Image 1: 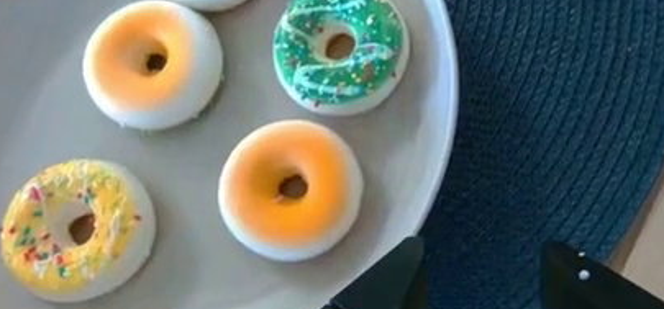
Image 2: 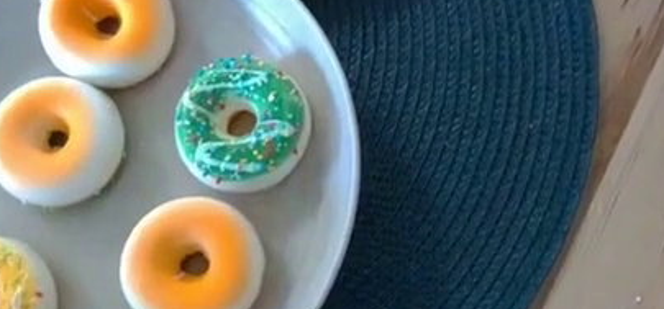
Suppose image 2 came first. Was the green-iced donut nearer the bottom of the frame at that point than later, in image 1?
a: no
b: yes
b
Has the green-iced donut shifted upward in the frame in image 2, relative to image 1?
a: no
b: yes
a
